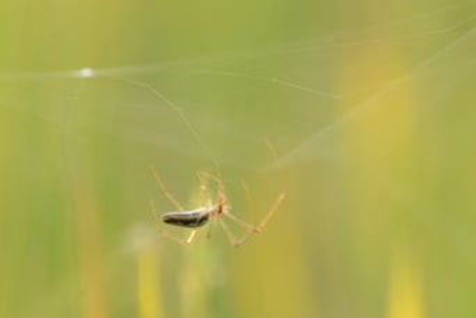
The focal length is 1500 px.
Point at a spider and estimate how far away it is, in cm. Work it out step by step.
Position in the image: (210, 212)
Edges: (152, 212), (274, 212)
Apparent size = 274 − 152 = 122 px
Physical size ≈ 1.8 cm
Depth = focal length × physical size / apparent size = 1500 × 1.8 / 122 = 22.1 cm
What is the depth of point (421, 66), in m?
0.277
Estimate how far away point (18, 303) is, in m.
0.252
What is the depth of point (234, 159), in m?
0.263
